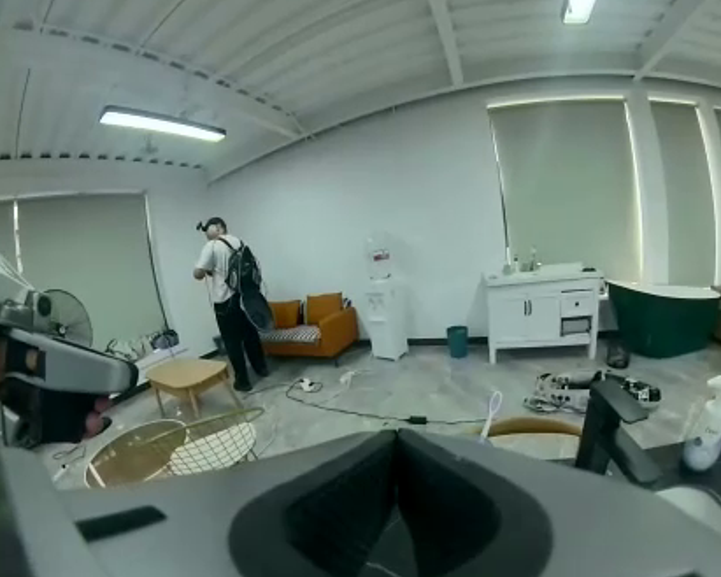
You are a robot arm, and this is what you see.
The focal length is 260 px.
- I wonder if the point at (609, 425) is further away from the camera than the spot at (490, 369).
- No
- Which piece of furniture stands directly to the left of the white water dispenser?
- The orange sofa
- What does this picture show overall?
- A wide-angle view of a cluttered room with white walls, where a person wearing a cap and a backpack stands near a sofa, with a water dispenser, a white cabinet and a dark green bathtub along the wall.
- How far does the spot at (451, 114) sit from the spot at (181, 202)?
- roughly 3.66 metres
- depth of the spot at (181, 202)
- Close to 3.42 metres.
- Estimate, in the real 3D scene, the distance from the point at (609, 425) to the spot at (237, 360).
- I get 2.77 metres.
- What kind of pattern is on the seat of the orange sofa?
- Dark and light stripes
